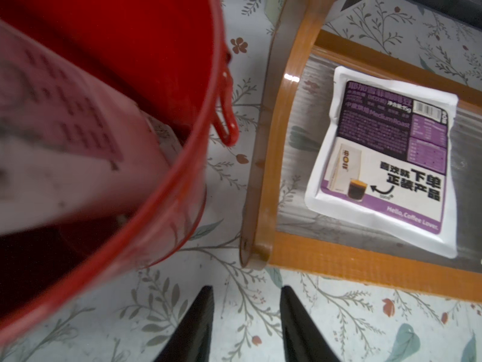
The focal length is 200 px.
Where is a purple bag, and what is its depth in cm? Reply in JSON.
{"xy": [388, 156], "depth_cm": 14.2}
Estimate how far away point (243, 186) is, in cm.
15.2
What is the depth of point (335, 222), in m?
0.161
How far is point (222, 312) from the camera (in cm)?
12.9
